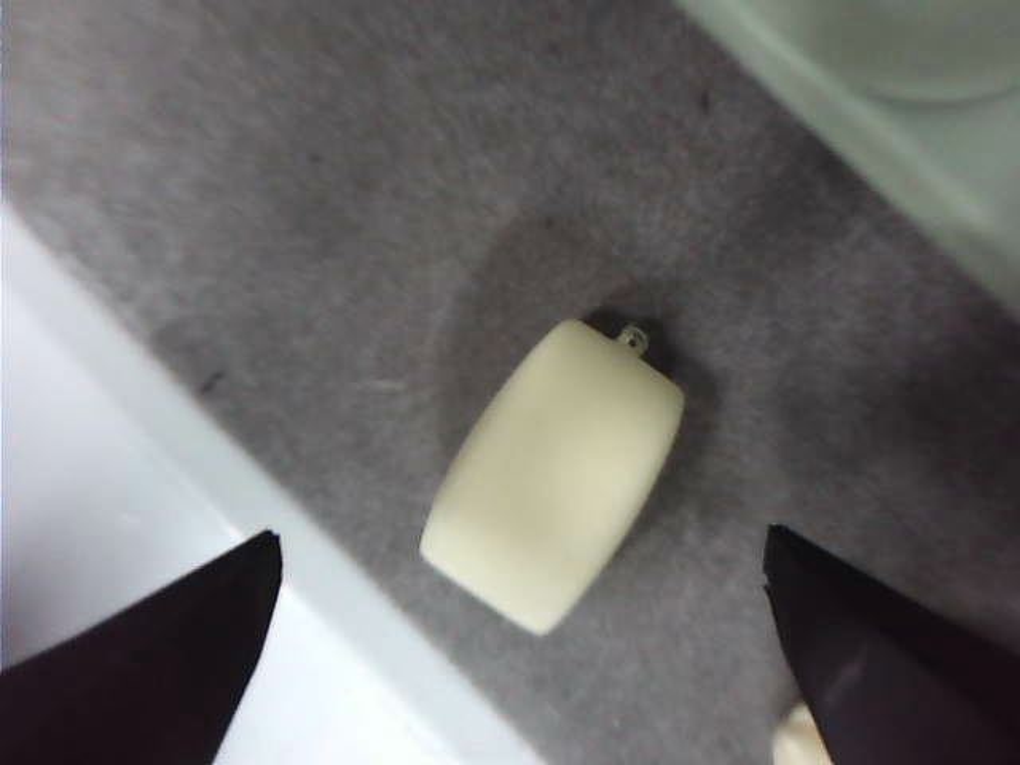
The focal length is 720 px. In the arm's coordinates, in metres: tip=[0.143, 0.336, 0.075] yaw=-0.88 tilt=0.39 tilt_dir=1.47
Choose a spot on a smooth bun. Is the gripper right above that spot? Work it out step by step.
Smooth bun: pixel (557, 472)
Where the gripper would land: (557, 517)
Offset right in the image ≈ 0.000 m
Offset up in the image ≈ 0.009 m
Image right, in the arm's axes = (cos(yaw), sin(yaw)) = (cos(-0.88), sin(-0.88)) = (0.637, -0.771)
Image up, in the arm's axes = (-sin(yaw), cos(yaw)) = (0.771, 0.637)
Move = offset right × image right + offset up × image up = 0.000 × (0.637, -0.771) + 0.009 × (0.771, 0.637) = (0.007, 0.006) m
Target = tip + move = (0.143, 0.336) + (0.007, 0.006) = (0.150, 0.342) m
Distance to move = √(0.007² + 0.006²) = 0.009 m
Lined up (within 0.02 m)? 0.009 < 0.02, so yes
